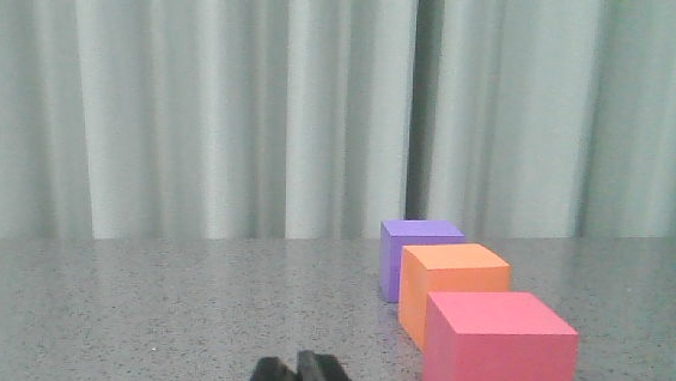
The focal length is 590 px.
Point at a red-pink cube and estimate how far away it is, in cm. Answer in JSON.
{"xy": [499, 354], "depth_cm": 28.9}
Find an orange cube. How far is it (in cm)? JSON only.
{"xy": [456, 266], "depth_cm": 38.9}
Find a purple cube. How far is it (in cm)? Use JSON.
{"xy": [397, 233], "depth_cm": 48.8}
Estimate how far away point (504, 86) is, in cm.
71.0
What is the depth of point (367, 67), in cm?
68.3
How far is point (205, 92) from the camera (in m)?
0.674
